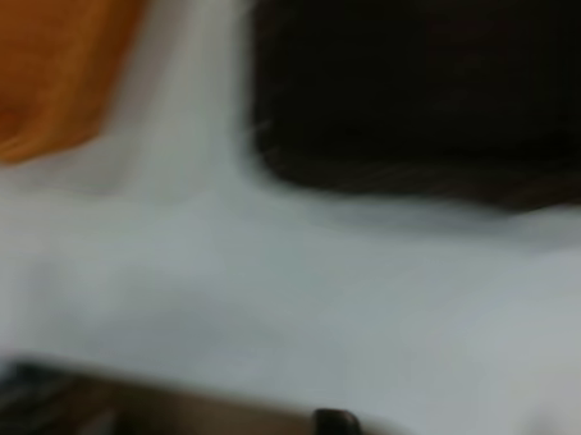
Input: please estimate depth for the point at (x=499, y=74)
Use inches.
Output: approximately 17.9 inches
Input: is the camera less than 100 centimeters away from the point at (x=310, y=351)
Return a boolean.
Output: true
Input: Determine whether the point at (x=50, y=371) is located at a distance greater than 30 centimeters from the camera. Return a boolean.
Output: true
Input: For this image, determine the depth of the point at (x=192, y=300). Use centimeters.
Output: approximately 49.5 centimeters
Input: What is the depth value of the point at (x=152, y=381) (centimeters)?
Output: approximately 49.5 centimeters
